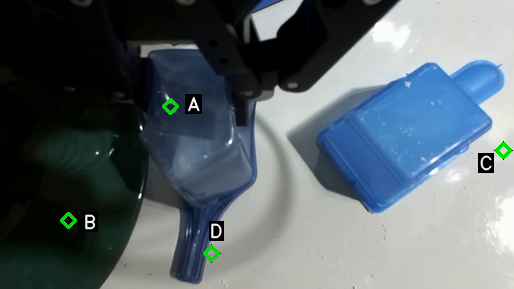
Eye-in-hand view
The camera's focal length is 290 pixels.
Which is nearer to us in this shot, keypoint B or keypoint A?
Keypoint A.
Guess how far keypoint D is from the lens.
18.7 cm.
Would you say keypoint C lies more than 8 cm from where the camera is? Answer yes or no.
Yes.
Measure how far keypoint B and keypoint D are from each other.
9.3 cm.
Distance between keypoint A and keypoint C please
20.2 cm.
